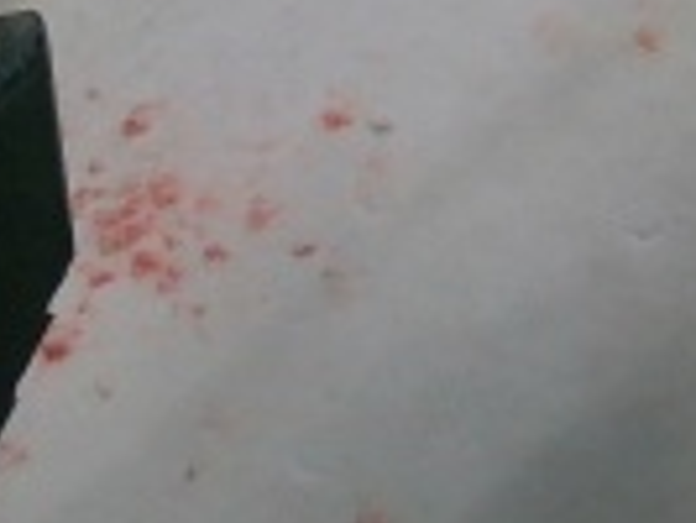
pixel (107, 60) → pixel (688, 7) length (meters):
0.089
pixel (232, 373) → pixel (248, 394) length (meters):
0.004
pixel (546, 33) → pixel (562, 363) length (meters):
0.050
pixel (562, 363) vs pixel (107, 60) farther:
pixel (107, 60)
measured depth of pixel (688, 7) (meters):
0.153
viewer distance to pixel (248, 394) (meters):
0.147
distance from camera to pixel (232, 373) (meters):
0.149
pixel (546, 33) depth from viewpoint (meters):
0.158
